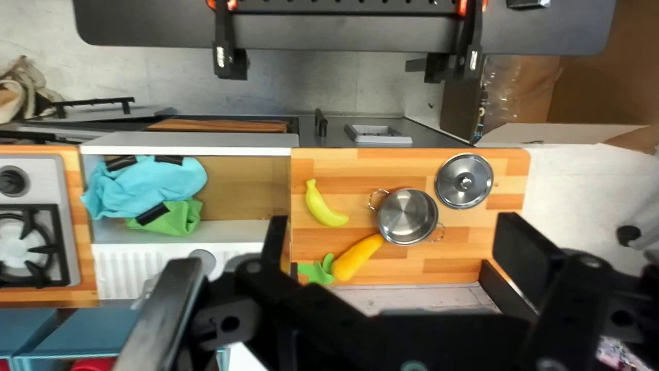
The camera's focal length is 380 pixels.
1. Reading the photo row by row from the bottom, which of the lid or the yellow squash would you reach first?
the yellow squash
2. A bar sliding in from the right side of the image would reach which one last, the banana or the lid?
the banana
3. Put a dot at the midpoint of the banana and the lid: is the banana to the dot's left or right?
left
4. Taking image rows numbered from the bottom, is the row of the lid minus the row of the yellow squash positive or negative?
positive
